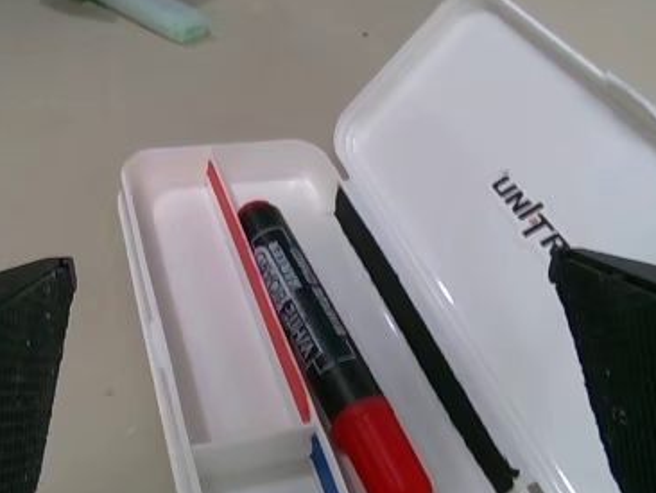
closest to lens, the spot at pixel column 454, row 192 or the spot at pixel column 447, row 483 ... The spot at pixel column 447, row 483
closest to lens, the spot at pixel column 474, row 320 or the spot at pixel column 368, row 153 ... The spot at pixel column 474, row 320
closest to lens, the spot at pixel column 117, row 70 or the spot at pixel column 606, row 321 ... The spot at pixel column 606, row 321
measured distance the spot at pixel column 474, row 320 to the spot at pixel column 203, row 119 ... 17.5 cm
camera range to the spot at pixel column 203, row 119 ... 33.9 cm
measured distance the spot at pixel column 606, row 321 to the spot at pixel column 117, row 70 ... 32.1 cm
